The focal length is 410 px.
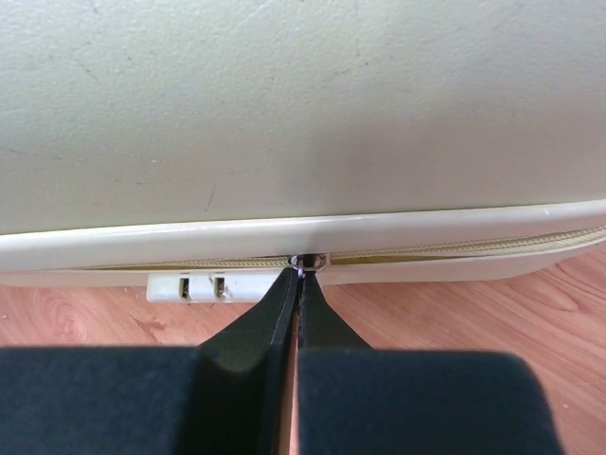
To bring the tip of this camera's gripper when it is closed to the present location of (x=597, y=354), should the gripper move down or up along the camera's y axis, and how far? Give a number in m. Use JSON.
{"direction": "down", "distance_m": 0.050}

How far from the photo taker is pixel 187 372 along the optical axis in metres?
0.034

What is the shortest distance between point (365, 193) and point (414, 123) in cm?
2.3

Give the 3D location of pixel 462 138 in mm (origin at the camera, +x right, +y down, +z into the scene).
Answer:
(35, -19, 87)

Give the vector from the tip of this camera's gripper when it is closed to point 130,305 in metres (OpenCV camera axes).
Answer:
(-0.120, 0.036, 0.140)

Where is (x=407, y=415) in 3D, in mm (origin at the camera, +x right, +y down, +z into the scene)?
(8, 14, 30)

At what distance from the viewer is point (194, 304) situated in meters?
0.279

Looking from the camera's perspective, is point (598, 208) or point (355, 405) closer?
point (355, 405)

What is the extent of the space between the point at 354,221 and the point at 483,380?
76 millimetres

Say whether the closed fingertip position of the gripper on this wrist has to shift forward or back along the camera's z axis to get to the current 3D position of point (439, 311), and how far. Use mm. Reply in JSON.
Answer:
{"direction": "forward", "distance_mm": 93}

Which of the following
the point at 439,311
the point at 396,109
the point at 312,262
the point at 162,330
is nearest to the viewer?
the point at 396,109

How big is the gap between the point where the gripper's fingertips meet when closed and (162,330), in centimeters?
16.6

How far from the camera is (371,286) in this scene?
25.7 cm

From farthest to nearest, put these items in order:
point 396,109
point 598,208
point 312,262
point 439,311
point 439,311 → point 312,262 → point 598,208 → point 396,109

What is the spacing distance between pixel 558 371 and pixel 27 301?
358 millimetres

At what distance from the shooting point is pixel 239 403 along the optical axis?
1.91 inches

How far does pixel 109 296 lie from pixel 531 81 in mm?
296

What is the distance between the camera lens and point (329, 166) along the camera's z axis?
0.306ft

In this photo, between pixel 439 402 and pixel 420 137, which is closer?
pixel 439 402

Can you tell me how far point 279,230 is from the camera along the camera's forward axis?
109 millimetres

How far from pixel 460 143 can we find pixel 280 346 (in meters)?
0.057

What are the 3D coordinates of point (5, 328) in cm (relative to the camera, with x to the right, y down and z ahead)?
(-22.0, 7.4, 30.5)

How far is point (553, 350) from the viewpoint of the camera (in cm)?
22.2

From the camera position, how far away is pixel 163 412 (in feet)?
0.103

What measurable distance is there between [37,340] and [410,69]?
0.324m

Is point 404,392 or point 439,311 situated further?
point 439,311

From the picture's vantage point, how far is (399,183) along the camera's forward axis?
3.84 inches
